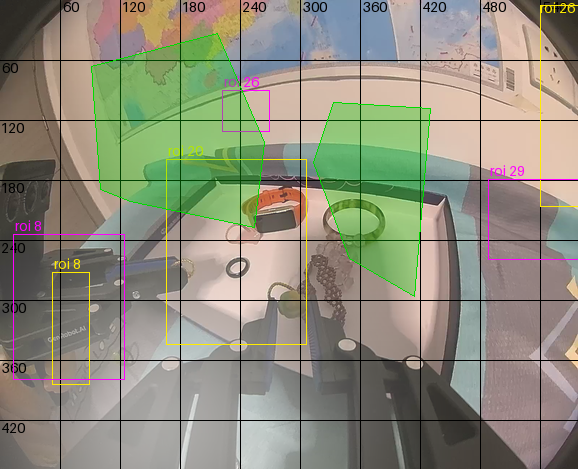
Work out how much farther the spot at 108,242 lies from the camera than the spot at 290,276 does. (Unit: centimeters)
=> 12.2 cm
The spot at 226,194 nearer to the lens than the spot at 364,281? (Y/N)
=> N
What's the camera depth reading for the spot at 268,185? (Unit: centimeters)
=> 26.7 cm
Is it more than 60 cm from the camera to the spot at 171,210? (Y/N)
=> N
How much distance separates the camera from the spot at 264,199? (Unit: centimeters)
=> 25.7 cm
